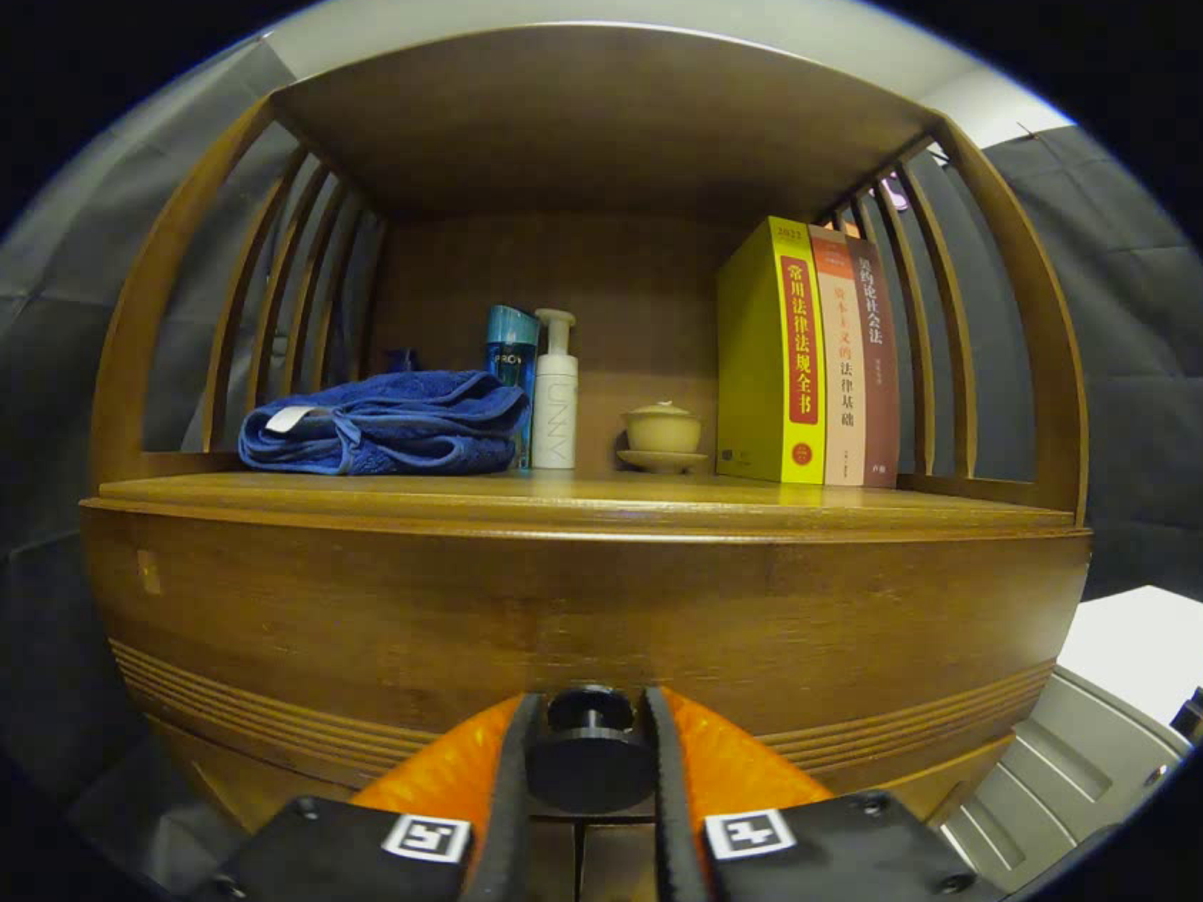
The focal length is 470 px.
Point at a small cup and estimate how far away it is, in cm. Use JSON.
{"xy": [661, 426], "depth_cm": 42.3}
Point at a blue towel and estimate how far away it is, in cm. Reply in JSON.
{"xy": [427, 421], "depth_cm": 24.9}
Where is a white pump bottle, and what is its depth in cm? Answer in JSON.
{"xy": [554, 400], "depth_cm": 45.1}
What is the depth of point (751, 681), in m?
0.15
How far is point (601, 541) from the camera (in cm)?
14.5
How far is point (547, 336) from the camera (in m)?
0.45
